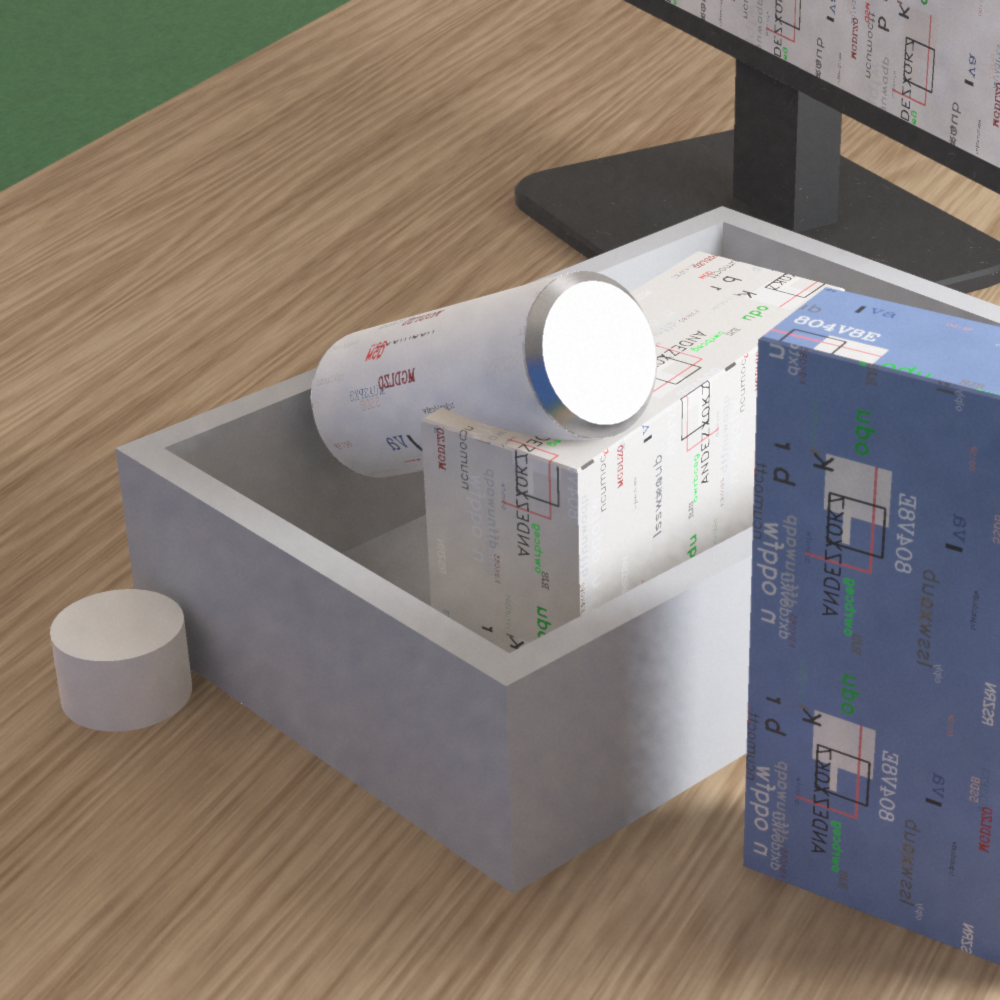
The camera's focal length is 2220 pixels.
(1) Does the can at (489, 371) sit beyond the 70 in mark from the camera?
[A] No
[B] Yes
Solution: [A]
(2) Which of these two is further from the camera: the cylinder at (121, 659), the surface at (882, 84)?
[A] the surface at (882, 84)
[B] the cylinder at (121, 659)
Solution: [A]
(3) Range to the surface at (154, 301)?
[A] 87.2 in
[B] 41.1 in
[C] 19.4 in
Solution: [B]
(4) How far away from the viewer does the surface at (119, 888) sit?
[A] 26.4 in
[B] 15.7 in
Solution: [A]
